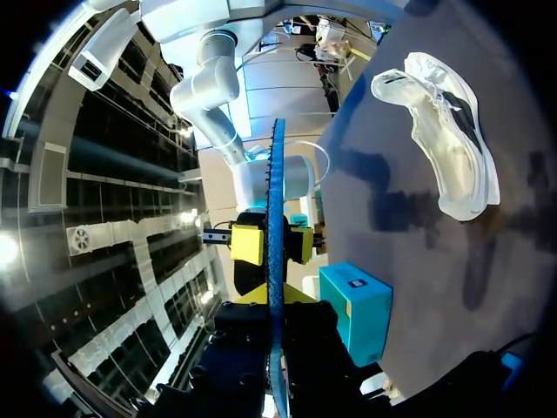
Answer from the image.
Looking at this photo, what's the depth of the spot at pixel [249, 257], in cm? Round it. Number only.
13
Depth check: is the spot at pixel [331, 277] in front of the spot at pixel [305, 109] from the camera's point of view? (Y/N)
Y
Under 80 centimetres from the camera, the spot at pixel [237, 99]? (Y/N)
N
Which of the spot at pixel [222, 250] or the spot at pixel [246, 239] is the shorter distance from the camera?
spot at pixel [246, 239]
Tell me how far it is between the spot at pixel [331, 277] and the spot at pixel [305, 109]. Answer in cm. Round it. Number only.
228
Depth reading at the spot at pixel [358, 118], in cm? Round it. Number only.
51
